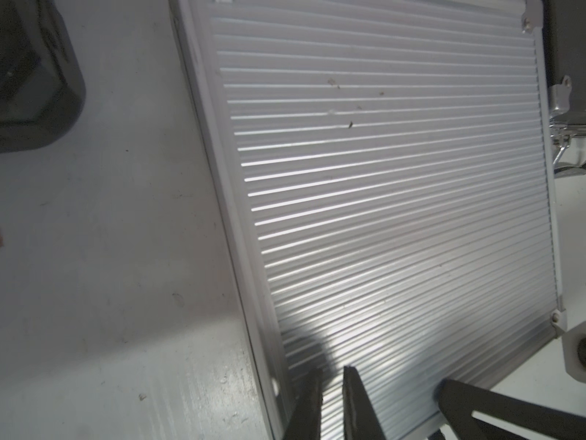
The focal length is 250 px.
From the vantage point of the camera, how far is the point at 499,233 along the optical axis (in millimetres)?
142

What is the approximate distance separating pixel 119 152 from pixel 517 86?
0.24 metres

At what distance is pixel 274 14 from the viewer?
0.09 m

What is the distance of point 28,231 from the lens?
12.2 cm

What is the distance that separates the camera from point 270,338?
93 mm

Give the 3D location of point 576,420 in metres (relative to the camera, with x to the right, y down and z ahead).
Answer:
(0.119, 0.079, 0.094)

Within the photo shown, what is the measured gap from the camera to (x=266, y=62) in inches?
3.65

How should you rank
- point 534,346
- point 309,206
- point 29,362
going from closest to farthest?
point 309,206 < point 29,362 < point 534,346

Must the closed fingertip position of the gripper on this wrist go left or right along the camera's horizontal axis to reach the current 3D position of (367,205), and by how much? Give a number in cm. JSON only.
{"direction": "right", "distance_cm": 2.8}

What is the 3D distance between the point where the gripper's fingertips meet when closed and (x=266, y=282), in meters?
0.03

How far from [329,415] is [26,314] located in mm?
146

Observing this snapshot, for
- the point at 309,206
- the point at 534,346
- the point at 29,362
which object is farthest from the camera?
the point at 534,346

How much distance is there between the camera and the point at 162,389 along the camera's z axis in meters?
0.14

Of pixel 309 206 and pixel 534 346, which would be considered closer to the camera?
pixel 309 206

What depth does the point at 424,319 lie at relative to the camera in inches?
4.70

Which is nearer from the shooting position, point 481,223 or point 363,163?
point 363,163

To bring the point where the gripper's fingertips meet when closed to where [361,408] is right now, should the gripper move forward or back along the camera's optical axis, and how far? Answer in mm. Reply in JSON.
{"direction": "back", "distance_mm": 28}

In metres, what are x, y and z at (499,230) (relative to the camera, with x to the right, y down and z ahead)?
(0.125, 0.006, 0.142)

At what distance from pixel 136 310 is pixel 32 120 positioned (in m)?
0.09

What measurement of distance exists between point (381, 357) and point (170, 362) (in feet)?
0.38

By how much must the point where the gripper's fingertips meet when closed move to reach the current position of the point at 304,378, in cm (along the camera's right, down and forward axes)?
(-0.1, 0.8, 0.4)

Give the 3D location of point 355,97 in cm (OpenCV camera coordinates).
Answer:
(2.7, -4.9, 10.6)

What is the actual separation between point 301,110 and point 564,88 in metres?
0.19

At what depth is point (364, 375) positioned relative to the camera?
0.11 metres

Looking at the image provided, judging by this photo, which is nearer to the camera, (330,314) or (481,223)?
(330,314)

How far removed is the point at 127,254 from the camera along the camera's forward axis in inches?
5.31
